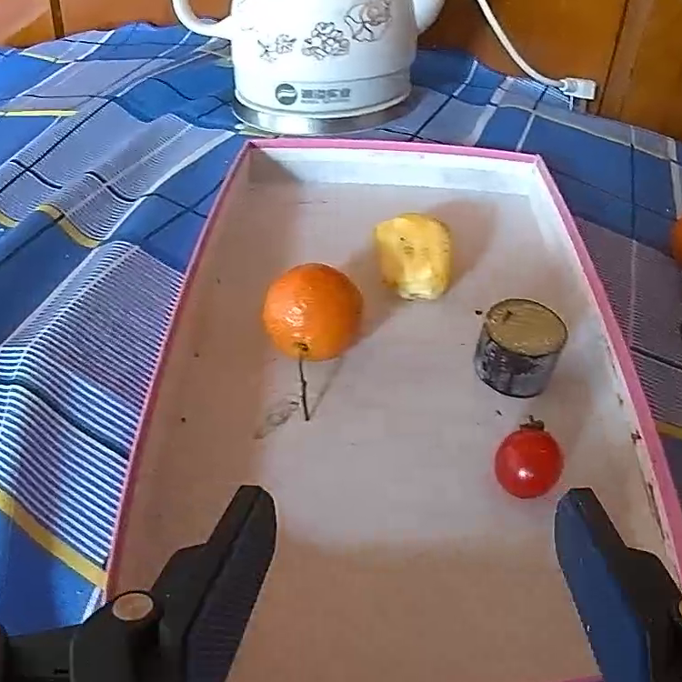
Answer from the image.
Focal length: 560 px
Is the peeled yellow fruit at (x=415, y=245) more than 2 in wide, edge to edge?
no
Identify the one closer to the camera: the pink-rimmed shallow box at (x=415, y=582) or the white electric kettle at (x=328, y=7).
the pink-rimmed shallow box
